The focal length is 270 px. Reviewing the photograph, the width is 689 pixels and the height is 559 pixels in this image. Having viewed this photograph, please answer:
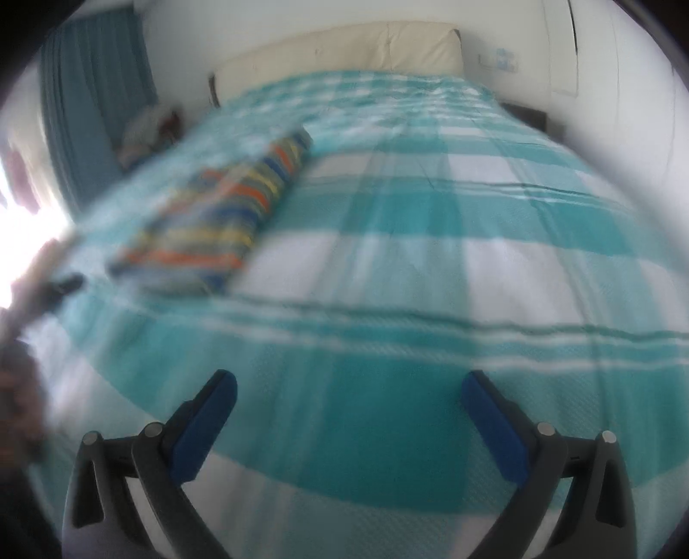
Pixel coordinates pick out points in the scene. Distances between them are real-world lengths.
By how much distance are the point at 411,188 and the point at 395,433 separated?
0.676 ft

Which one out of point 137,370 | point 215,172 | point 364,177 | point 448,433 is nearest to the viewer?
point 448,433

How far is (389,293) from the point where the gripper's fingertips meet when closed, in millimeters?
49

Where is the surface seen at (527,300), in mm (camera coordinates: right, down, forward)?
(104, 3, 129)

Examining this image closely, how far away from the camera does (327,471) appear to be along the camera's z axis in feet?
0.296

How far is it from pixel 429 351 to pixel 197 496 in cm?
13.2

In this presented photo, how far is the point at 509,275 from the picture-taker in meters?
0.144

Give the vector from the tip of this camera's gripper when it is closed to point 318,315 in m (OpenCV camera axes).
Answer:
(-0.017, -0.025, 0.017)

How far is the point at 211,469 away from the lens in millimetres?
92

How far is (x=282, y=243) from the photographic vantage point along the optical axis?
201mm

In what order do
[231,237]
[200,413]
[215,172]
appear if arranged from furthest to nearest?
[215,172], [231,237], [200,413]

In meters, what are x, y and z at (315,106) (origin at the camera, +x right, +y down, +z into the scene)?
(-0.145, -0.855, 0.978)

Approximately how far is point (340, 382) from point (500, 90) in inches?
75.59

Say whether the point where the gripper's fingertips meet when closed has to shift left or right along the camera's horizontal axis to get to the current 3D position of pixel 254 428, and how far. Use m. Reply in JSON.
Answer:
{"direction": "left", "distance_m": 0.044}

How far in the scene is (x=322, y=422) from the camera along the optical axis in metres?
0.106

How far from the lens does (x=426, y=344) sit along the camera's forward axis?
12.5 cm

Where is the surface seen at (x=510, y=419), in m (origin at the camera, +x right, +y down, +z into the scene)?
(0.051, 0.039, 0.065)

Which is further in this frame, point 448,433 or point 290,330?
point 290,330

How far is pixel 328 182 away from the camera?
26.4cm

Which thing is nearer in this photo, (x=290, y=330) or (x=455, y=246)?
(x=290, y=330)

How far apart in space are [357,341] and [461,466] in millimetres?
78

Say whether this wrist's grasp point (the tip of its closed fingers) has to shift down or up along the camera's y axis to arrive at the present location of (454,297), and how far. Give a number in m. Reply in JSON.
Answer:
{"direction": "up", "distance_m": 0.035}

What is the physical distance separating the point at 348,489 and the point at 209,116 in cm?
210.3

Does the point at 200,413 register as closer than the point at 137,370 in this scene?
Yes

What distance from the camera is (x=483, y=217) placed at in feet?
0.608

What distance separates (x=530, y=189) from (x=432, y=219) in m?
0.124

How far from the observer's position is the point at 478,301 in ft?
0.446
